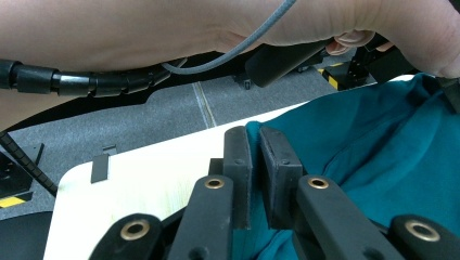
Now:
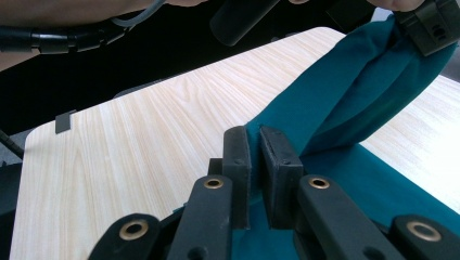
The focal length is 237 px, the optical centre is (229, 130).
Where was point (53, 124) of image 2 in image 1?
[90, 164]
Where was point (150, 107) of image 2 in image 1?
[199, 165]
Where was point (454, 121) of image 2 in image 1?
out of view
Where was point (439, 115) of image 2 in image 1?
out of view
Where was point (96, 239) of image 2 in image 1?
out of view
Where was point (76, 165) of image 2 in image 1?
hidden
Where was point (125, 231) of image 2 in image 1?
on the gripper
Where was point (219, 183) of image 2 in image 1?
on the gripper
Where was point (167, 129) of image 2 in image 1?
hidden
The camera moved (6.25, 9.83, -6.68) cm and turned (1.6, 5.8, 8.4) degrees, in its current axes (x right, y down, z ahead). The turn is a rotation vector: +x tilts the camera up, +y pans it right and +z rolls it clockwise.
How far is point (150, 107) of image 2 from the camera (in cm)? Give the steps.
Same point in image 1: (199, 165)
Lens distortion: small
Corrected for the turn = (199, 165) rotated by (-1.6, -5.8, -8.4) degrees = (180, 178)
Parallax in y = 178 - 107 = 71 px
Pixels from centre = 178 - 130 = 48 px
Depth = (focal length · move down - pixels from centre · move ahead) / parallax = (237 · 9.83 - 48 · (-6.68)) / 71 = (2329.71 - (-320.64)) / 71 = 2650.35 / 71 = 37.3 cm
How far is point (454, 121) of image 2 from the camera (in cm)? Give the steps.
Same point in image 1: out of view, so can't triangulate
Estimated depth ≈ 30.0 cm
